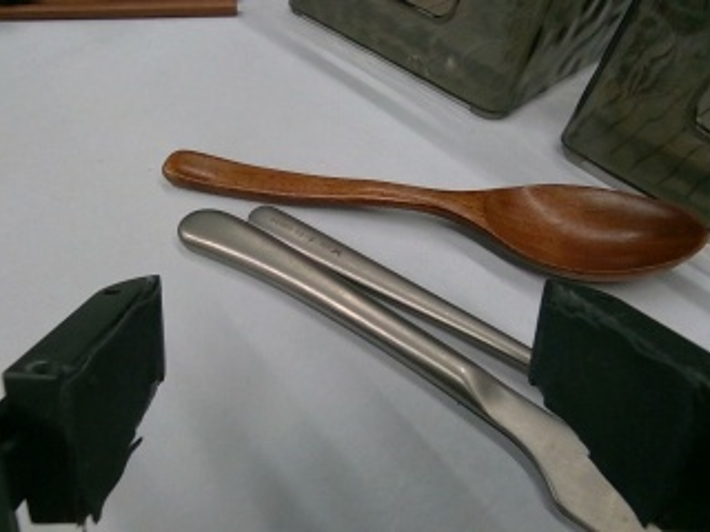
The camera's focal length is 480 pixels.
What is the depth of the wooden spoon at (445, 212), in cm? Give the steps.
True span ≈ 17.9 cm
Edges: (164, 173), (700, 249)
Apparent span = √((700 - 164)² + (249 - 173)²) = 541 px
Distance = focal length × true span / apparent span = 480 × 17.9 / 541 = 15.9 cm
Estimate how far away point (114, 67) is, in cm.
24.2
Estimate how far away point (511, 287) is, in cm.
15.6
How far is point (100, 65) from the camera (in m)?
0.24
